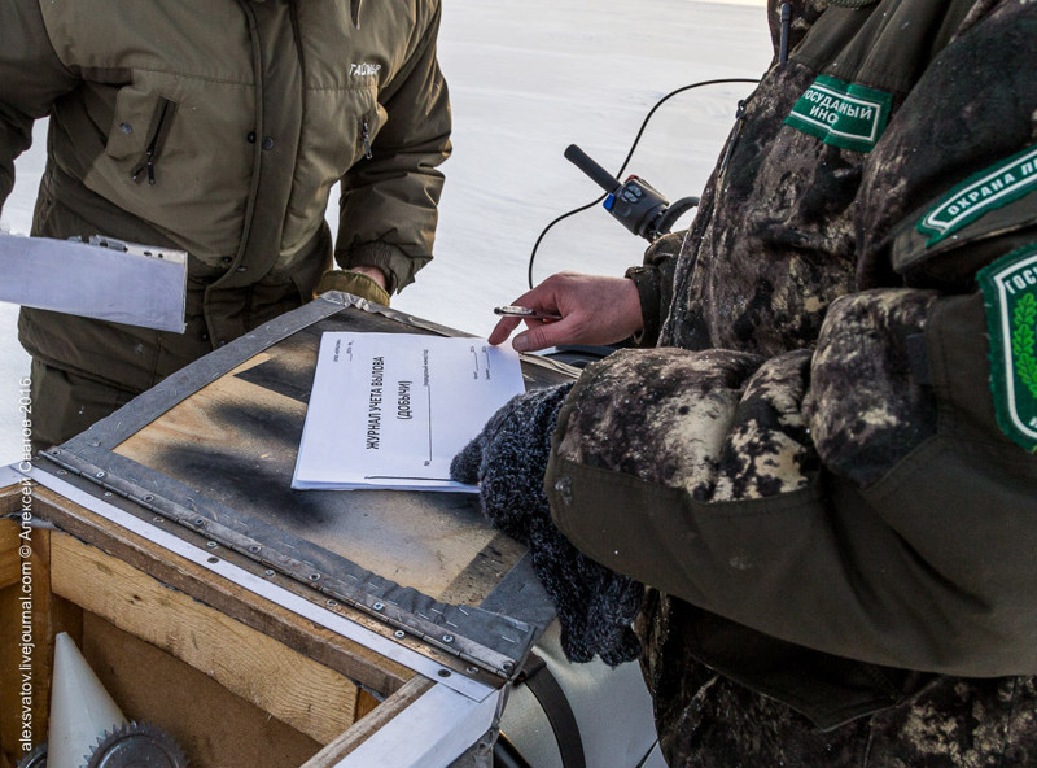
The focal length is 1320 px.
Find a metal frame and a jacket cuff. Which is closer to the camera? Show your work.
Metal frame: at (306, 557), depth ≈ 123.0 cm
Jacket cuff: at (647, 304), depth ≈ 150.1 cm
Depths: 123.0 < 150.1
Answer: metal frame
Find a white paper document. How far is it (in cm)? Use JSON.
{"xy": [398, 410], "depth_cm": 143.8}
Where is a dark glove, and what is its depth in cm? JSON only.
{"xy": [530, 522], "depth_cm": 119.6}
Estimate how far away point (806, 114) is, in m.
1.10
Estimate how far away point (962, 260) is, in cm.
91.2
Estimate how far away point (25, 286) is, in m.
1.51
